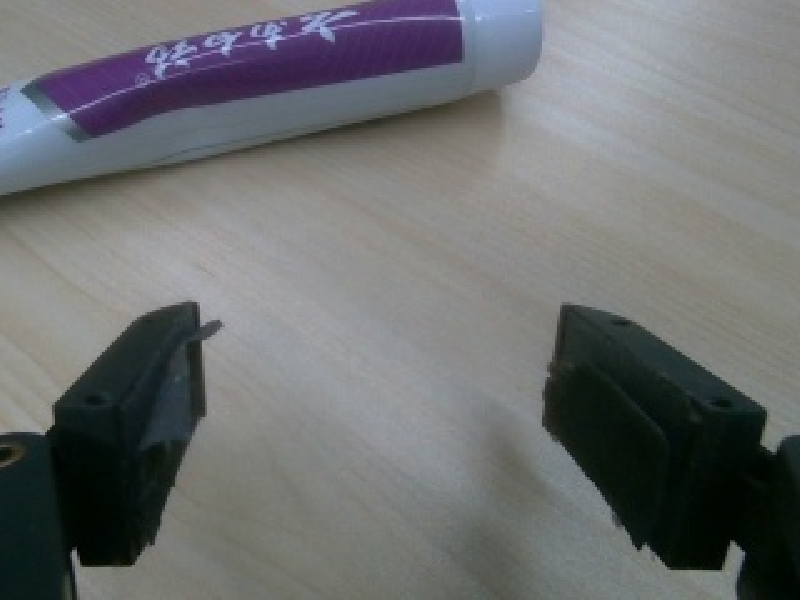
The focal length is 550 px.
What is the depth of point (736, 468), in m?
0.064
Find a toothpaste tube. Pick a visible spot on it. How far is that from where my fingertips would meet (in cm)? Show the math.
Where the fingertips would meet: pixel (369, 331), depth ~ 11.2 cm
Toothpaste tube: pixel (196, 96), depth ~ 13.8 cm
Forward = object depth - fingertip depth = 13.8 - 11.2 = 2.6 cm
Right of the fingertips ~ -4.2 cm
Down from the fingertips ~ -5.8 cm
Straight-line distance = sqrt(forward**2 + right**2 + down**2) = sqrt(2.6**2 + (-4.2)**2 + (-5.8)**2) = 7.6 cm
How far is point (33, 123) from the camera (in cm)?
13.5
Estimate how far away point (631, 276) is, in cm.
14.2
